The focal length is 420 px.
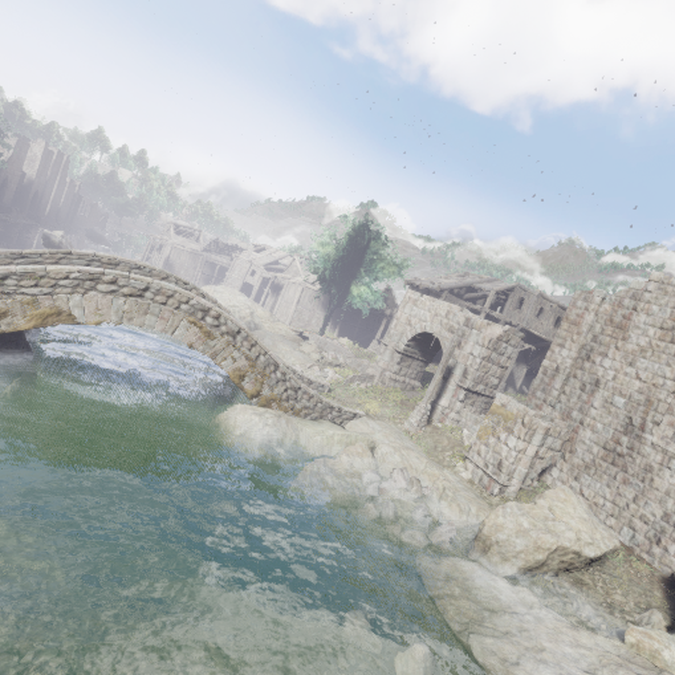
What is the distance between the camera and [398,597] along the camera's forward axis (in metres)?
10.4

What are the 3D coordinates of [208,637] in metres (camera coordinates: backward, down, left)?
(-8.13, 5.75, 2.43)

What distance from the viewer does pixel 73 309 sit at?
13884mm

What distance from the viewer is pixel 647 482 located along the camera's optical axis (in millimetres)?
13986

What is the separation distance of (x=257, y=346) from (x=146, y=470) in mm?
6015

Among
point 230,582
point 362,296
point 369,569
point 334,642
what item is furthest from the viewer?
point 362,296

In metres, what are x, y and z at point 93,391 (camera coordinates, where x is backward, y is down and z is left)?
(-16.92, 2.13, 9.24)

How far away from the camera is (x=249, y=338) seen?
55.3 feet

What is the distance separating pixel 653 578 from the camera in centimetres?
1251

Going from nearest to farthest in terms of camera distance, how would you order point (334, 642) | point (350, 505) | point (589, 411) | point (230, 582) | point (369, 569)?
point (334, 642) < point (230, 582) < point (369, 569) < point (350, 505) < point (589, 411)

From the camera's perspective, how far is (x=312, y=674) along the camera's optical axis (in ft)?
25.7

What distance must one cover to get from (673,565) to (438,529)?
765 centimetres

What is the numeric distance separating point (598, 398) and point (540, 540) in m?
7.45

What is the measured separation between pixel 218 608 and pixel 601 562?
469 inches

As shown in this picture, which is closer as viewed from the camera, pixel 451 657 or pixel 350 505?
pixel 451 657

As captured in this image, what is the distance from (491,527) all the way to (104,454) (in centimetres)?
1173

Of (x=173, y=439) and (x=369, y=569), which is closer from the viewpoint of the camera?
(x=369, y=569)

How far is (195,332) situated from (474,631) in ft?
41.1

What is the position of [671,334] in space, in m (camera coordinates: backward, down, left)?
(-14.73, -0.07, -12.33)

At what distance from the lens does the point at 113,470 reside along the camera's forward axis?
488 inches

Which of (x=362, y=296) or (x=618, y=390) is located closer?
(x=618, y=390)

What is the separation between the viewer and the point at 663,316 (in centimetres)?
1512

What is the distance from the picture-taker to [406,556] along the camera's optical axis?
473 inches
